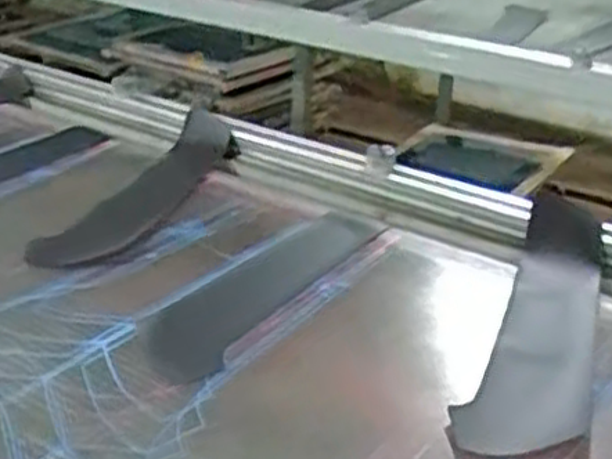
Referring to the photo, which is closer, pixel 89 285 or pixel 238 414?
pixel 238 414

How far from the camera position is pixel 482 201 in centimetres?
113.9

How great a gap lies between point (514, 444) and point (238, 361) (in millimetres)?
257

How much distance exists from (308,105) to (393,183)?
3.997 ft

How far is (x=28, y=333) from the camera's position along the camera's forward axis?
0.90 m

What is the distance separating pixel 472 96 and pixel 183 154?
1.58 m

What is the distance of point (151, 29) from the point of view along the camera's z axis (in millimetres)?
2345

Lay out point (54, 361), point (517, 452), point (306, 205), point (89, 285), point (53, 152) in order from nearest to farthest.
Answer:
point (517, 452)
point (54, 361)
point (89, 285)
point (306, 205)
point (53, 152)

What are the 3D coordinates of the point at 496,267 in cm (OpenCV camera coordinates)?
(20.9, 4.2, 103.3)

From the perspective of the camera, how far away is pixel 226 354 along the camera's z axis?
2.867ft

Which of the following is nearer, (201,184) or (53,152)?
(201,184)

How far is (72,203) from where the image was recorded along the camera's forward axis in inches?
46.77

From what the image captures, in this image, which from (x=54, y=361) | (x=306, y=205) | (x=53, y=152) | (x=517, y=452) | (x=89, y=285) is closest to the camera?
(x=517, y=452)

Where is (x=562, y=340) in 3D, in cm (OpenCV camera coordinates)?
(24.5, 10.6, 90.5)

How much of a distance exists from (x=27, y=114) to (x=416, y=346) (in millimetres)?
820

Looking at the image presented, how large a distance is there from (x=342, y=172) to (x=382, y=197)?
6.4 centimetres

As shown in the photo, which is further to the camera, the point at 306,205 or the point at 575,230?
the point at 306,205

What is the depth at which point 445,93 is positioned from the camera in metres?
2.66

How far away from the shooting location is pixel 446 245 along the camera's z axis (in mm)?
1077

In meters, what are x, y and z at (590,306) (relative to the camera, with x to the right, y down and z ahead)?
(0.291, 0.078, 0.969)

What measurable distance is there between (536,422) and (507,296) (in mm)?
215

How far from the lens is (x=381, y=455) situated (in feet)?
2.50

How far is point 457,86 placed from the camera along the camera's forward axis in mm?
2593
